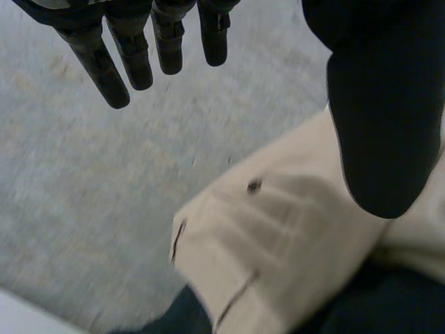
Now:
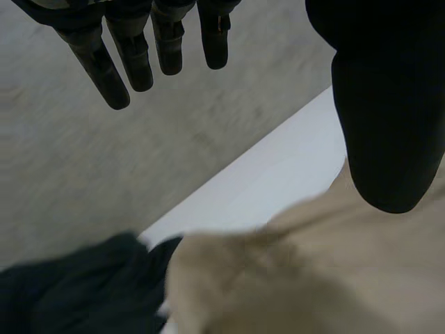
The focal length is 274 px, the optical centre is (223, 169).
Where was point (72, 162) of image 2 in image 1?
[148, 139]
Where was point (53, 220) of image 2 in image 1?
[149, 221]
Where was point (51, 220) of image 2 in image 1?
[147, 223]
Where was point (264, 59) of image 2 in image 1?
out of view
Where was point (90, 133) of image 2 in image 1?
[157, 96]
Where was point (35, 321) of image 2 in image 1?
out of view
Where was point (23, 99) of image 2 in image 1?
[68, 74]
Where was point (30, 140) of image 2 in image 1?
[91, 125]
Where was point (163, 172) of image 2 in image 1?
[261, 122]
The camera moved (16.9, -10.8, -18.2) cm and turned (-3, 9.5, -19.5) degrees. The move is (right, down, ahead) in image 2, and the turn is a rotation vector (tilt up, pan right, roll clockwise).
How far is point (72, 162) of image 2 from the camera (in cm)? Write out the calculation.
Match in image 1: (148, 139)
Lens distortion: small
Corrected for the turn = (148, 139) rotated by (3, -9.5, 19.5) degrees = (115, 89)
Parallax in y = 89 − 162 = -73 px
Pixels from centre = 89 − 169 = -80 px
Depth = (focal length × move down − pixels from centre × move ahead) ÷ parallax = (274 × (-10.8) − (-80) × (-18.2)) ÷ (-73) = (-2959.2 − 1456) ÷ (-73) = -4415.2 ÷ (-73) = 60.5 cm
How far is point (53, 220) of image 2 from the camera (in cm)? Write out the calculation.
Match in image 1: (149, 221)
Lens distortion: small
Corrected for the turn = (149, 221) rotated by (3, -9.5, 19.5) degrees = (87, 172)
Parallax in y = 172 − 220 = -48 px
Pixels from centre = 172 − 169 = 3 px
Depth = (focal length × move down − pixels from centre × move ahead) ÷ parallax = (274 × (-10.8) − 3 × (-18.2)) ÷ (-48) = (-2959.2 − (-54.6)) ÷ (-48) = -2904.6 ÷ (-48) = 60.5 cm
